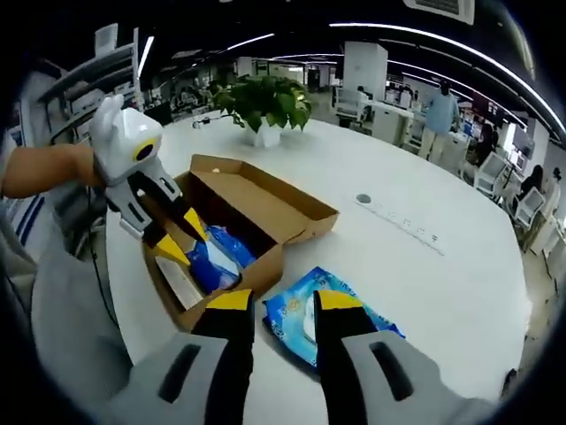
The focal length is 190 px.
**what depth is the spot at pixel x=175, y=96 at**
That's 440.2 centimetres.

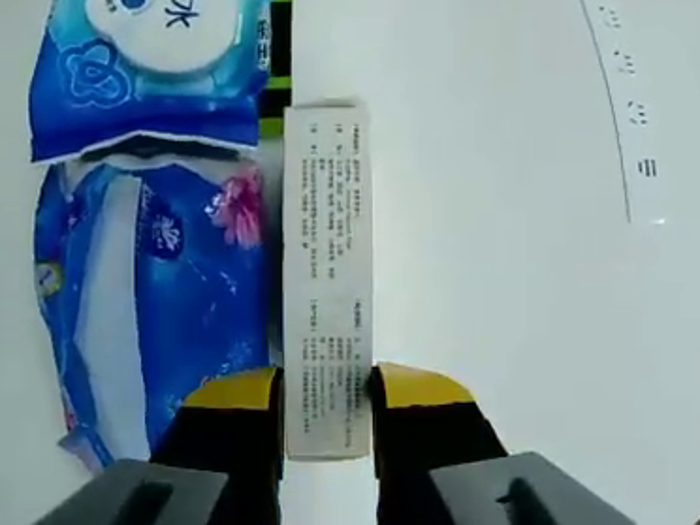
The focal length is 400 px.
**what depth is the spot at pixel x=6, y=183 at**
That's 14.8 centimetres.

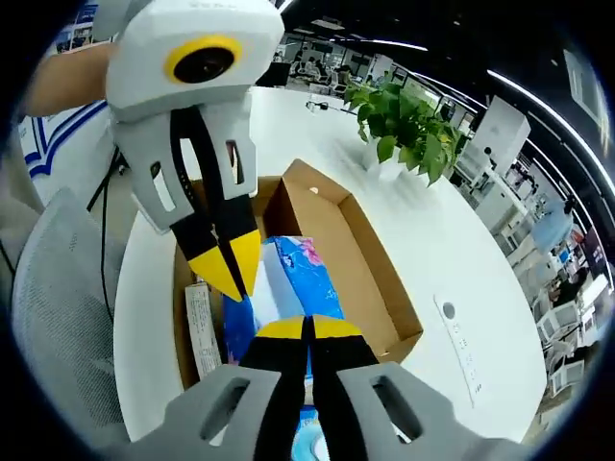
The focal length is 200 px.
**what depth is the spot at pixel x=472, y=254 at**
That's 47.1 centimetres.

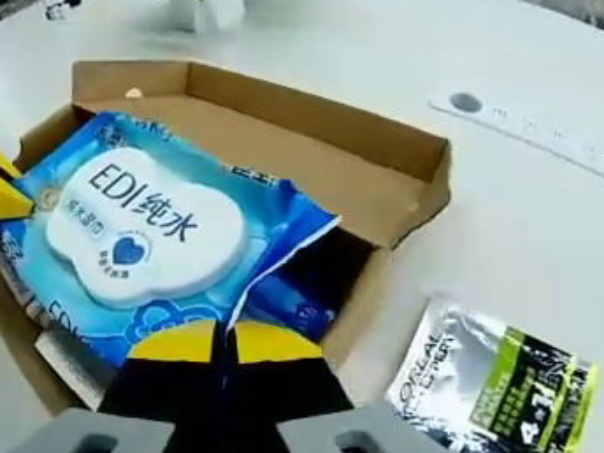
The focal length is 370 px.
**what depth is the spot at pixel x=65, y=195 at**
That's 16.4 centimetres.

